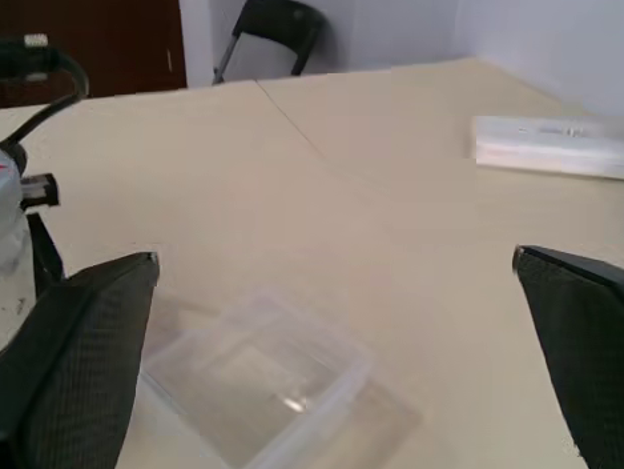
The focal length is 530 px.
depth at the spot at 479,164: 55.4 cm
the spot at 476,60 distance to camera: 84.4 cm
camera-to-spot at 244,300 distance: 36.8 cm
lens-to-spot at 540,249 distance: 9.7 cm
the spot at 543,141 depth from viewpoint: 54.9 cm
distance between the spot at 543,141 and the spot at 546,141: 0.3 cm
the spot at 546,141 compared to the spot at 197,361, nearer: the spot at 197,361
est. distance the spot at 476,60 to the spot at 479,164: 36.8 cm
